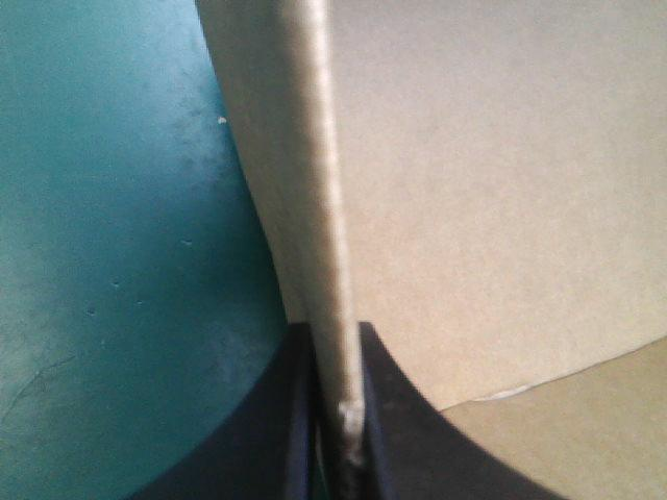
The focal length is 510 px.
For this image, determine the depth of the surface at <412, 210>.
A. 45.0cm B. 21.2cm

B

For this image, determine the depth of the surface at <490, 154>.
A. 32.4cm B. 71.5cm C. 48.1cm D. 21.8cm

D

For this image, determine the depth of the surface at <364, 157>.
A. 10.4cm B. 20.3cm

B

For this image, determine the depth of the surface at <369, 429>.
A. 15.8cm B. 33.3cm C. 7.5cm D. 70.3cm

C

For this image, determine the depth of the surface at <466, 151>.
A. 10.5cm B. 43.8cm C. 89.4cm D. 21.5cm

D

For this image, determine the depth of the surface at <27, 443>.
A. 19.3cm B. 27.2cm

A

